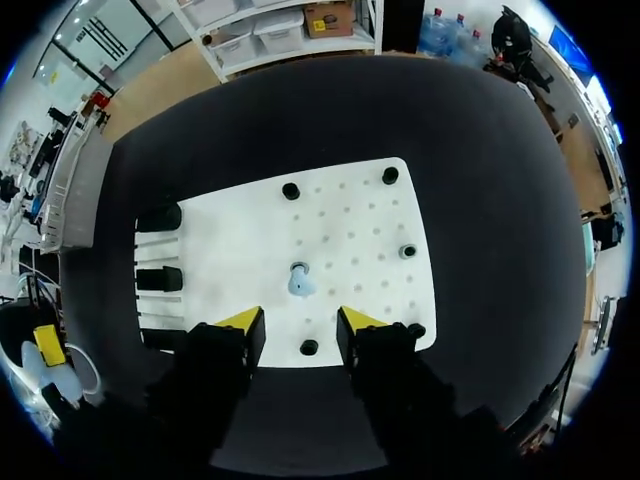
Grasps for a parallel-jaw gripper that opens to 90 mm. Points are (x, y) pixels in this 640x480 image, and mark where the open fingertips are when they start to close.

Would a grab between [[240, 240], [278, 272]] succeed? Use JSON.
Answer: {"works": false, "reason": "misses"}

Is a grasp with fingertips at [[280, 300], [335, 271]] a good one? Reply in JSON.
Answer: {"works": true}

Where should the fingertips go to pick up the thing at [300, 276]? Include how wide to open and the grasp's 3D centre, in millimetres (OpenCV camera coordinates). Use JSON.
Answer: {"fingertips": [[280, 290], [324, 265]], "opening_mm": 36, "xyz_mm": [-4, 32, 148]}

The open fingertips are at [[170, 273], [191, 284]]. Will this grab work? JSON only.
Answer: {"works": true}

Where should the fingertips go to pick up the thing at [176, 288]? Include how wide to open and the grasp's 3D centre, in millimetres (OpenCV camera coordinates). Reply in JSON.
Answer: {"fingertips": [[177, 317], [185, 241]], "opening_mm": 72, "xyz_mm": [-114, 42, 163]}

